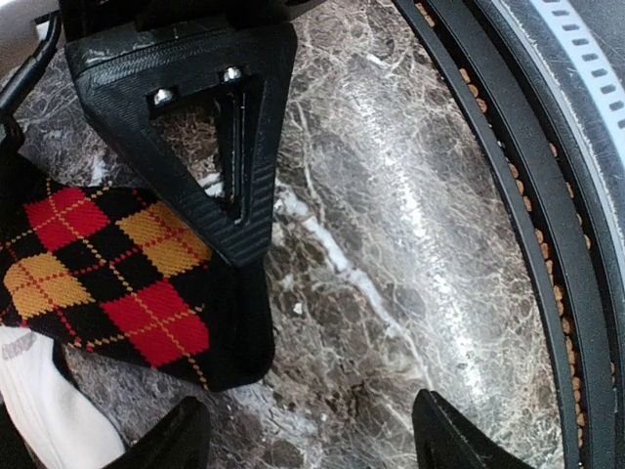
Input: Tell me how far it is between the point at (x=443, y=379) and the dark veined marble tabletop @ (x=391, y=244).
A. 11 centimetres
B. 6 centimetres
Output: B
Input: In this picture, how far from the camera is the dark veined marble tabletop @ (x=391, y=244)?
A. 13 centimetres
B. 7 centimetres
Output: A
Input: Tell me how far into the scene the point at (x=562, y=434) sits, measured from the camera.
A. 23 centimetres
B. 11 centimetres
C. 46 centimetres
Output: B
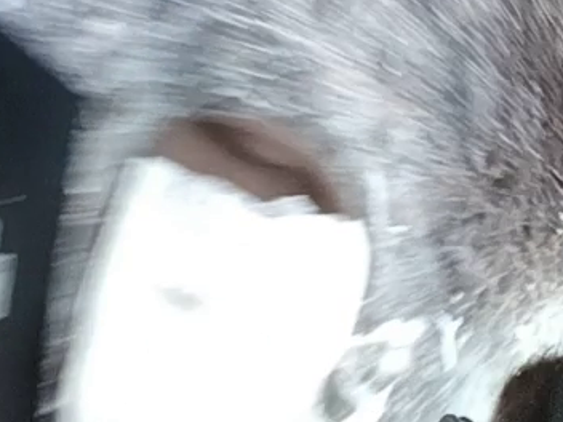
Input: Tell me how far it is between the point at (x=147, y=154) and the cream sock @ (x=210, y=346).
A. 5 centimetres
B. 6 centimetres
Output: B
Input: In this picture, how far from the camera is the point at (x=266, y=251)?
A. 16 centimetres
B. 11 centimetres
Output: A
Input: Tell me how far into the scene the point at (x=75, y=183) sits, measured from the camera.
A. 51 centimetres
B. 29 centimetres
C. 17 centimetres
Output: C
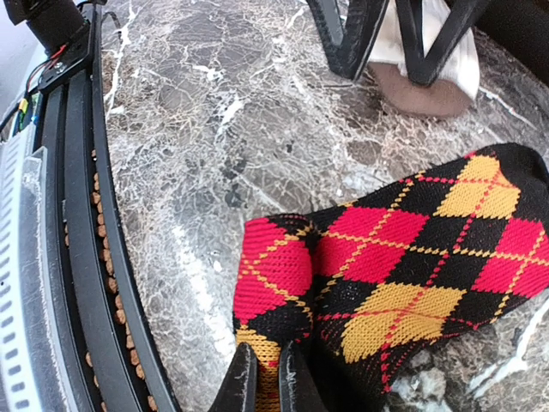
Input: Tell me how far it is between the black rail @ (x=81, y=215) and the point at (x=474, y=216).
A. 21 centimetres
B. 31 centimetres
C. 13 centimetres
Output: A
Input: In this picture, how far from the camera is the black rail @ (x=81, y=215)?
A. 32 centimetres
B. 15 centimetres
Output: B
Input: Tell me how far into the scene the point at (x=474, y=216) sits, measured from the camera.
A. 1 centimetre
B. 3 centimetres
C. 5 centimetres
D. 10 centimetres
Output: D
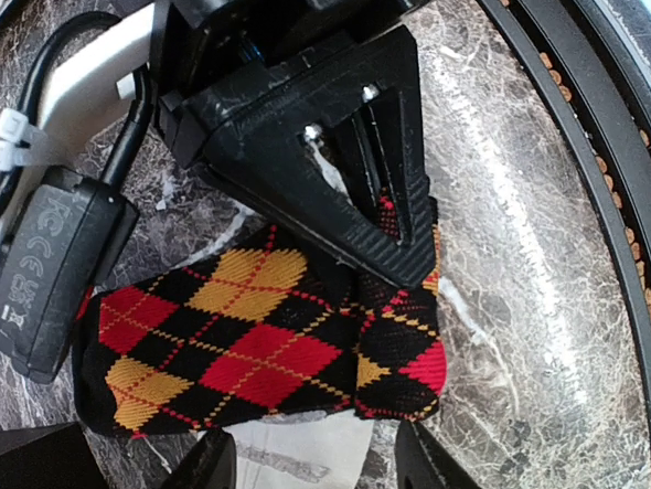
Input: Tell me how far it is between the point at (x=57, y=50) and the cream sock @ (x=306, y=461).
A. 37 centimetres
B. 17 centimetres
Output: B
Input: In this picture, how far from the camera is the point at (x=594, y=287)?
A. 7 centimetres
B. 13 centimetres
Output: B
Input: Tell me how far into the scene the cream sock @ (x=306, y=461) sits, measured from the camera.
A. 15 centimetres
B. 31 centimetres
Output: A
